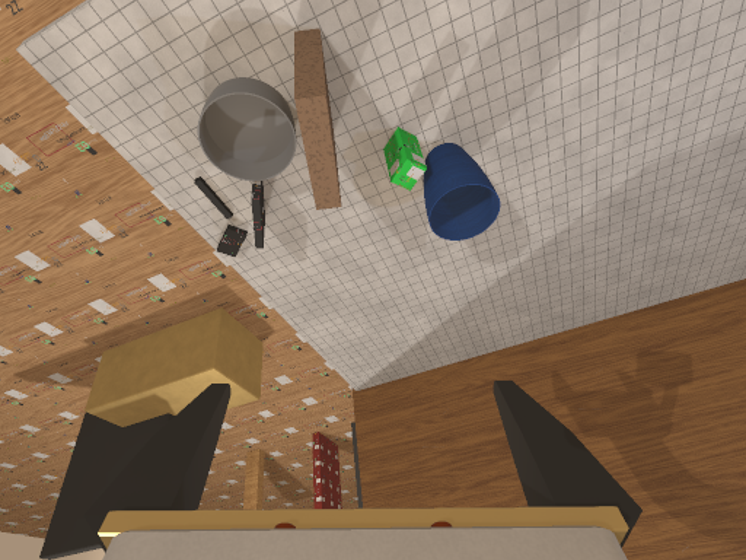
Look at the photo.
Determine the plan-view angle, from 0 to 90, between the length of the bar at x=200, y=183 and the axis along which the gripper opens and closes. About 67°.
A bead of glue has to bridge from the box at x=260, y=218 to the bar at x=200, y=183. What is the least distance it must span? About 38 mm.
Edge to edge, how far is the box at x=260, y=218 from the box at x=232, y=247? About 33 mm.
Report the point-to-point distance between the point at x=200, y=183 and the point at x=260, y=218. About 107 mm.
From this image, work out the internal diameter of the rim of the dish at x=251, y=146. About 116 mm.
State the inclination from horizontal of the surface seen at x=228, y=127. About 0°.
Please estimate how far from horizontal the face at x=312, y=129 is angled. About 0°.
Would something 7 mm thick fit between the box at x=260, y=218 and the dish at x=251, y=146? Yes.
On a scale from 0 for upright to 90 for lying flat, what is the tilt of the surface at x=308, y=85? About 0°.
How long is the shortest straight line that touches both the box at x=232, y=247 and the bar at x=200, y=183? About 16 mm.
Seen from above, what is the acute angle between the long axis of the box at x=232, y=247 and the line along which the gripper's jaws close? About 58°.
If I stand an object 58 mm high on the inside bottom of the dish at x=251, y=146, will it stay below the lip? No.
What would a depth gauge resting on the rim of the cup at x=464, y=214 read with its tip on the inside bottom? About 117 mm.
